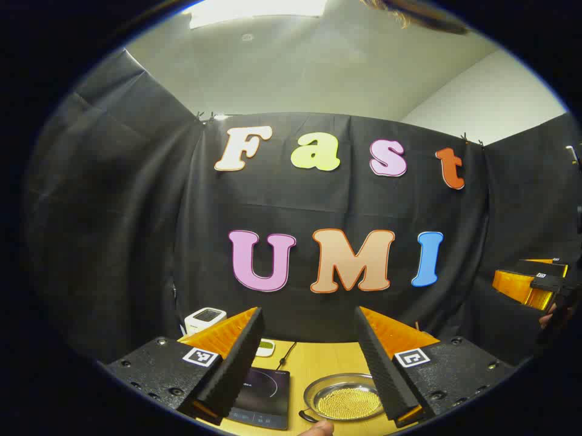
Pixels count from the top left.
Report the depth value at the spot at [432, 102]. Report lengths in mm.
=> Close to 1159 millimeters.
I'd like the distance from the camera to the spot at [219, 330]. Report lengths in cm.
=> Looks like 10.1 centimeters.
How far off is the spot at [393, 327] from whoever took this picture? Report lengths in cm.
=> Around 9.6 centimeters.
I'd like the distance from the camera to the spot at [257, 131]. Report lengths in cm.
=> About 87.7 centimeters.
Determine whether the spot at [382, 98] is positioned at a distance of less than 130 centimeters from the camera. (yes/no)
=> No
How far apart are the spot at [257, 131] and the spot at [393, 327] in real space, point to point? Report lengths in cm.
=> Close to 100.0 centimeters.
